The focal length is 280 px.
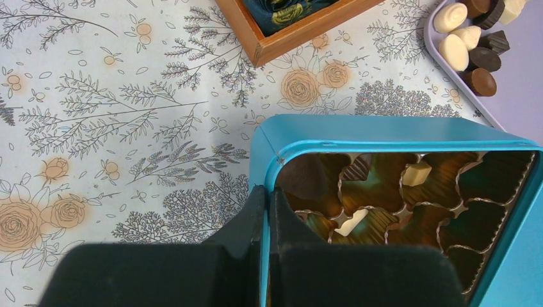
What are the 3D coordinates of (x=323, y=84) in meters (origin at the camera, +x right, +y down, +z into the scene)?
(0.052, -0.073, 0.279)

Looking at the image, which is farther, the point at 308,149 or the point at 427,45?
the point at 427,45

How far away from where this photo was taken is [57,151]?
0.774 feet

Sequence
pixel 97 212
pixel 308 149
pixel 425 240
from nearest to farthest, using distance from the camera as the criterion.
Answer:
pixel 308 149
pixel 425 240
pixel 97 212

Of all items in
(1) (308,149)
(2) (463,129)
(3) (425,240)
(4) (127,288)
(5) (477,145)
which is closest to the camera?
(4) (127,288)

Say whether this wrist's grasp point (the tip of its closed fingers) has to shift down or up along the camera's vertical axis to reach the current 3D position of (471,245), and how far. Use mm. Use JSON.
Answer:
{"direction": "down", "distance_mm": 48}

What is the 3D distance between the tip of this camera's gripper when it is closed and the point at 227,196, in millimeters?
118

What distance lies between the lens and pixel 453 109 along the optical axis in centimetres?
30.3

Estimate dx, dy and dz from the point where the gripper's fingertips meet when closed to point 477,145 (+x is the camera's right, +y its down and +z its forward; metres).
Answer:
(0.118, -0.025, 0.004)

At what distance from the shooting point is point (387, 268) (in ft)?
0.10

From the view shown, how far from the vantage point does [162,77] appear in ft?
0.83

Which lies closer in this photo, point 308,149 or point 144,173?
point 308,149

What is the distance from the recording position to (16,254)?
22.8cm

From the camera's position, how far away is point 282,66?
0.27 m

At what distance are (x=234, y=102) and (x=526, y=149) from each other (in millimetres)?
218

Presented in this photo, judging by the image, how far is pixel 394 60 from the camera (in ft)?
0.96

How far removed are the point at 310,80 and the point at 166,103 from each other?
0.460 ft

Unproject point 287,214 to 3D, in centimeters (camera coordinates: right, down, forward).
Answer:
(0.5, 2.1, 10.0)

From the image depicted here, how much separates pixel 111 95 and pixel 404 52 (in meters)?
0.30

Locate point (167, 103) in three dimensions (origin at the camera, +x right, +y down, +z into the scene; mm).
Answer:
(-97, -49, 253)

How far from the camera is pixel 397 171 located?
210 mm

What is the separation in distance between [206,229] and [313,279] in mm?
238

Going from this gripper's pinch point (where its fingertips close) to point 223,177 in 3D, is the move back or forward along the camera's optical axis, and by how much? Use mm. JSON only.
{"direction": "forward", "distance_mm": 109}

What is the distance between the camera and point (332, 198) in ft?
0.66

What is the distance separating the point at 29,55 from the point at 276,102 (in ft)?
0.72

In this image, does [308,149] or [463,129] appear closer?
[308,149]

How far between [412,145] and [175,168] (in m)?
0.20
